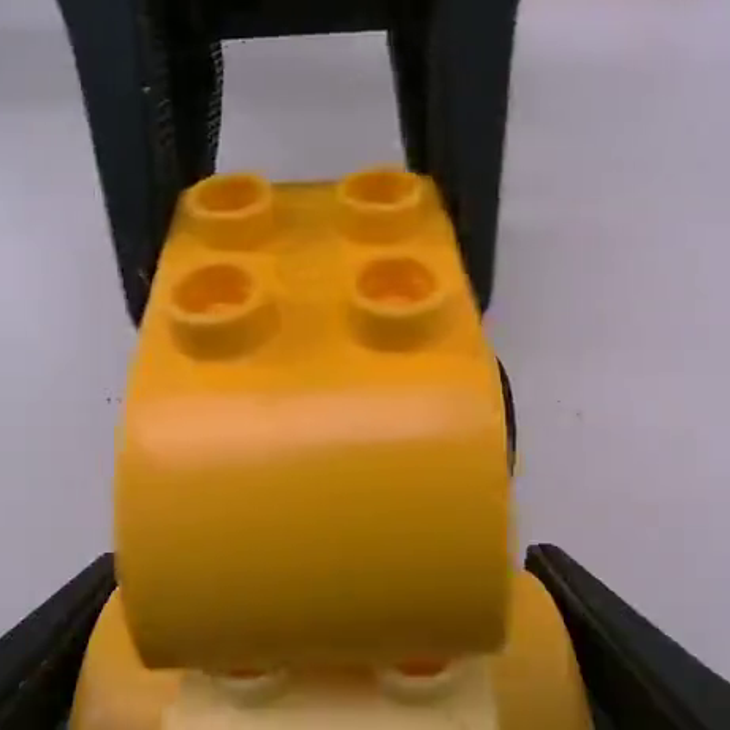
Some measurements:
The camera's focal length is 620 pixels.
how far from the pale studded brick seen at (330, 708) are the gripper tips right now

1.4 inches

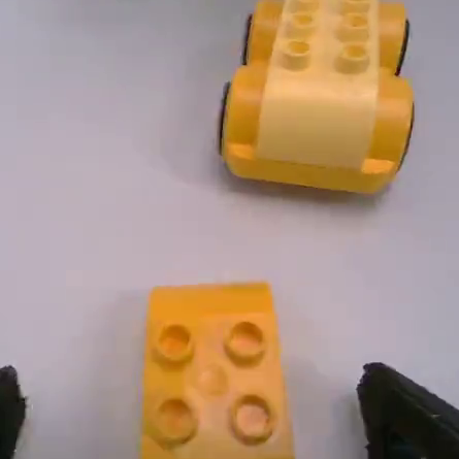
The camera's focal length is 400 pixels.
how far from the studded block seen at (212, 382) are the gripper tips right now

0.4 inches

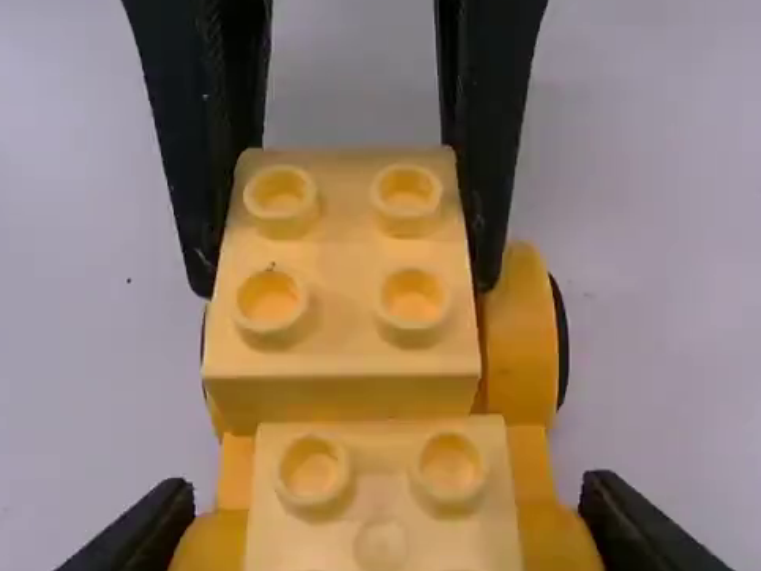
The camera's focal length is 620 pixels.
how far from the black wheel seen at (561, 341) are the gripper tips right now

1.5 inches

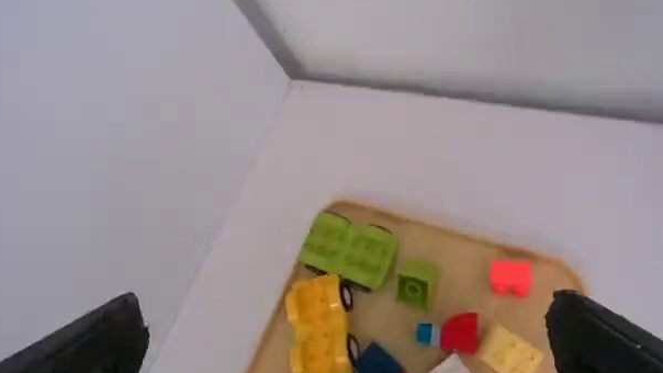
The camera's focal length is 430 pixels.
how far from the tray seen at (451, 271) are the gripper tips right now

13.1 inches

